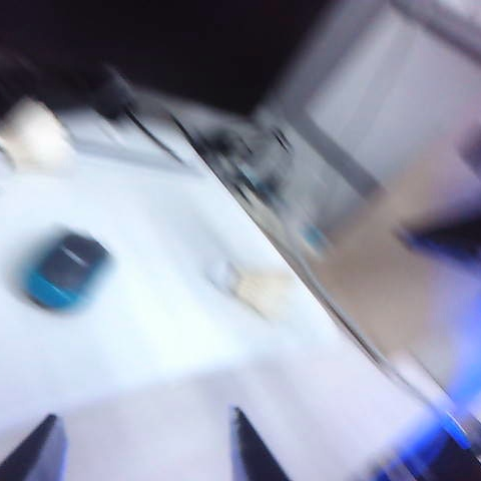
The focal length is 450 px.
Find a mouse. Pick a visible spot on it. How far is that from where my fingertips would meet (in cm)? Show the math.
Where the fingertips would meet: at (146, 424), depth ≈ 9.5 cm
Mouse: at (66, 270), depth ≈ 34.7 cm
Ahead = object depth - fingertip depth = 34.7 - 9.5 = 25.2 cm
Right of the fingertips ≈ -8.6 cm
Down from the fingertips ≈ -1.6 cm
Total distance = sqrt(ahead^2 + right^2 + down^2) = sqrt(25.2^2 + (-8.6)^2 + (-1.6)^2) = 26.7 cm
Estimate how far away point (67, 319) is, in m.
0.357
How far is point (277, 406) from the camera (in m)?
0.500
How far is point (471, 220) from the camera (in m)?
0.394
